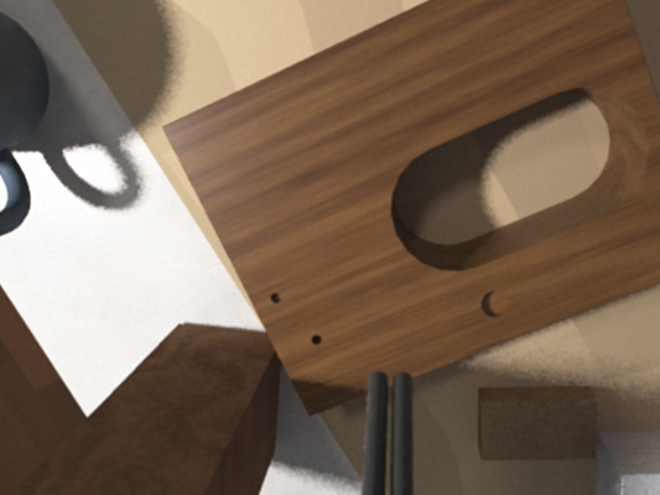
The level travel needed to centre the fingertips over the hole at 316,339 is 6 cm.
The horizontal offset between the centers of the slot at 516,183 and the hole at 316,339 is 11 cm.
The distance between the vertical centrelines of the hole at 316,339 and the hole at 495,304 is 8 cm.
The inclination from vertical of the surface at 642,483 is 89°.
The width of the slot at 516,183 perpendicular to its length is 5 cm.
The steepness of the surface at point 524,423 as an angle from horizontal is 0°.
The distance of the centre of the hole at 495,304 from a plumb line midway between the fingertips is 5 cm.
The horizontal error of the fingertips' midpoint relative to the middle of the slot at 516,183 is 5 cm.
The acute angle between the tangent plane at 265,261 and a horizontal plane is 0°.
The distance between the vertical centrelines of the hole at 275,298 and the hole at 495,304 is 9 cm.
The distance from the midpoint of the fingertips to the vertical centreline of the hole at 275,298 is 6 cm.
